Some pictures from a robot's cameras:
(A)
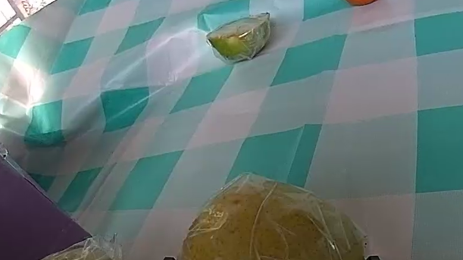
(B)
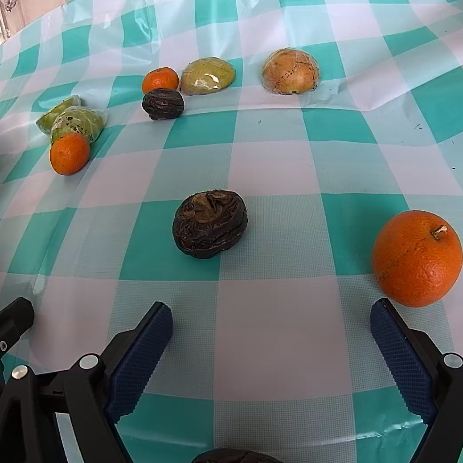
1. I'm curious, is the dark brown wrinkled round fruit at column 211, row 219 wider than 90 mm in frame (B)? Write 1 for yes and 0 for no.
0
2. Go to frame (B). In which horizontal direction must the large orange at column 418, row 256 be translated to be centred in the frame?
left
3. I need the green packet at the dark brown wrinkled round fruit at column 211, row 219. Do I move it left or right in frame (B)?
right
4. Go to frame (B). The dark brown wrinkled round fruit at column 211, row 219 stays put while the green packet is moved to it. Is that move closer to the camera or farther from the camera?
closer
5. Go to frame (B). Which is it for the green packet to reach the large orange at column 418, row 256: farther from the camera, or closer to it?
closer
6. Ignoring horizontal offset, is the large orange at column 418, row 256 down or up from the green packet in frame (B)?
down
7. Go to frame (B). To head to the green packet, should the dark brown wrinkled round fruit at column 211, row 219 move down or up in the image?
up
